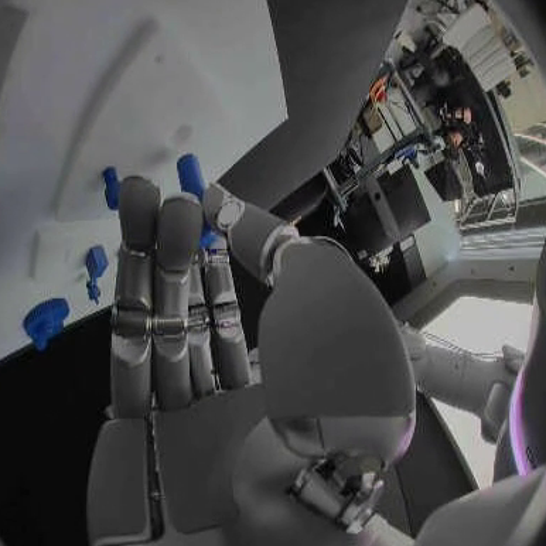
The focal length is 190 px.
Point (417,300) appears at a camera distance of 2393 mm.
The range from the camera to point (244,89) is 113 mm.
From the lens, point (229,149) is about 170 mm away.
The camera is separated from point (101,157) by 71 mm.
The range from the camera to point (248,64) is 95 mm.
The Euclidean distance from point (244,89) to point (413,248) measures 3305 mm.
